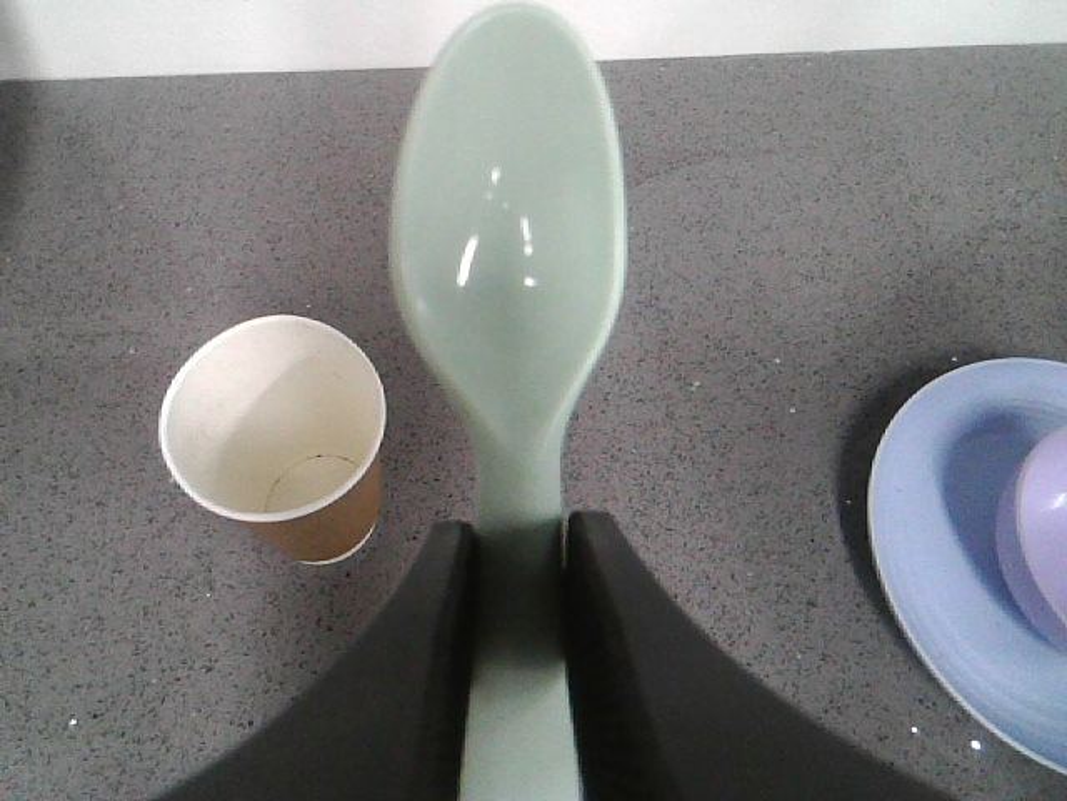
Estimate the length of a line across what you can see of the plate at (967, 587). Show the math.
True span ≈ 18.7 cm
Endpoints: (967, 366), (967, 710)
Span in pixels = 710 - 366 = 344 px
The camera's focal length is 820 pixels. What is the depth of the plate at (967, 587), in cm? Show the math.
Depth = focal length × true span / span in pixels = 820 × 18.7 / 344 = 44.6 cm
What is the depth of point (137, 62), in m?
0.572
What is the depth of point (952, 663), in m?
0.411
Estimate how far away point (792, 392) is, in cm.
49.5
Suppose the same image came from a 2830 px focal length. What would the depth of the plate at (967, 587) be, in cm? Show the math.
Depth = focal length × true span / span in pixels = 2830 × 18.7 / 344 = 153.8 cm
